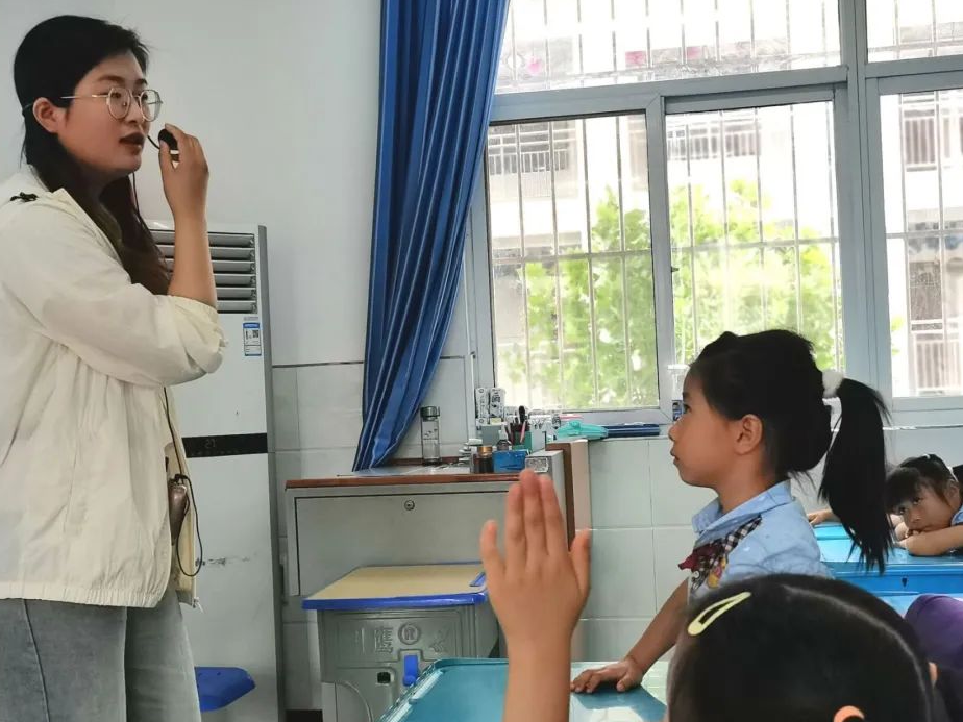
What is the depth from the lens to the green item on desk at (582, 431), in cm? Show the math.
Edge pixels: (556, 429), (607, 429)
Real size parallel to the image plane ≈ 17.9 cm
Size in the image = 607 - 556 = 51 px
Focal length ≈ 1090 px
Distance from the camera = focal length · real size / size in the image = 1090 · 17.9 / 51 = 382.6 cm
